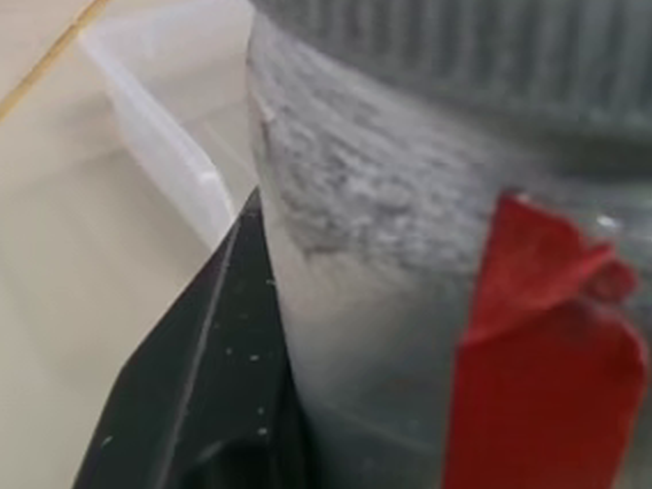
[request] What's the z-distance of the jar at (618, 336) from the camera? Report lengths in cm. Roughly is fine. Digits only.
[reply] 5
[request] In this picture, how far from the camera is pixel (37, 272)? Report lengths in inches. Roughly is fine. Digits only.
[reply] 11
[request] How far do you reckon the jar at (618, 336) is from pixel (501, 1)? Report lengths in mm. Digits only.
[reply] 22
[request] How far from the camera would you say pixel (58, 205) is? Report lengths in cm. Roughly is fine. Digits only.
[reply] 31
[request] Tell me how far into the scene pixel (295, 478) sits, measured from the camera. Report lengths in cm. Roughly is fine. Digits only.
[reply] 6
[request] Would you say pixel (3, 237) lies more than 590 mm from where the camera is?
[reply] Nope
